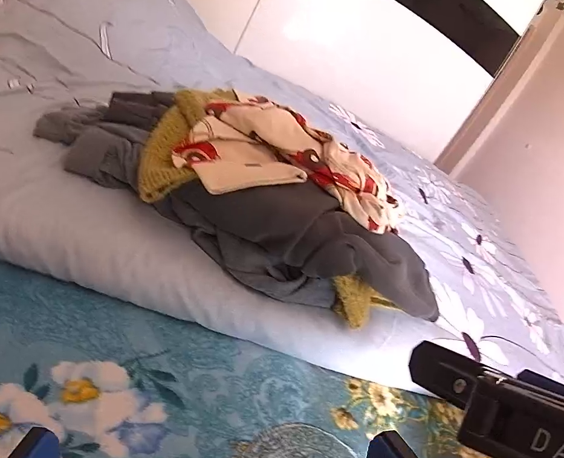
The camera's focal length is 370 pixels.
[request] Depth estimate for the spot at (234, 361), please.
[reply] It's 31.9 centimeters away.
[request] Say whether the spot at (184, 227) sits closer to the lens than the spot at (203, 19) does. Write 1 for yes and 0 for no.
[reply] 1
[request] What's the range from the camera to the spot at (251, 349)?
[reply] Somewhere near 33.7 centimeters.
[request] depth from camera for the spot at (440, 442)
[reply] That's 35.4 centimeters.
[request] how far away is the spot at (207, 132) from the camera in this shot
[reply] About 37.0 centimeters from the camera.
